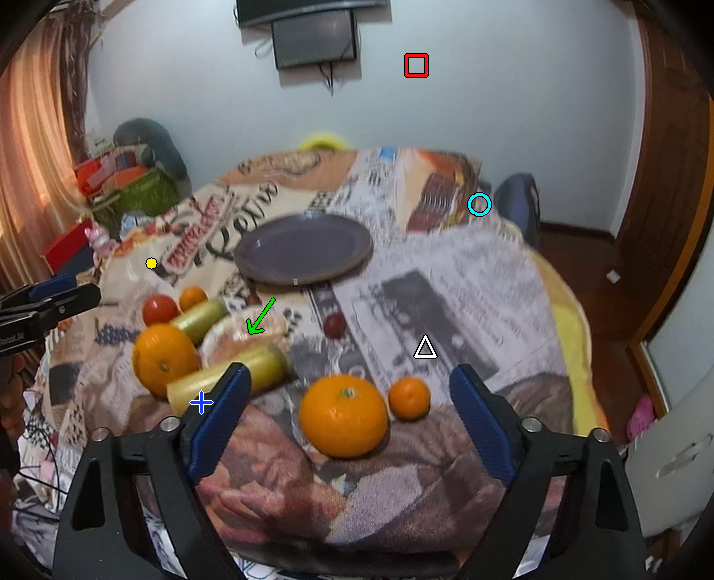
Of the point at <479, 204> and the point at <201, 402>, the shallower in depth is the point at <201, 402>.
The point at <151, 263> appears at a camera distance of 398 millimetres.
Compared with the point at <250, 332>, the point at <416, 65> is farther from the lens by 703 millimetres.
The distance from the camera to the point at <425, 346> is 258 millimetres.
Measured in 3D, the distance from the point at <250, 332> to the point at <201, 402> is 194 millimetres.
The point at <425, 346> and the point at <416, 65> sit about 1397 millimetres from each other.
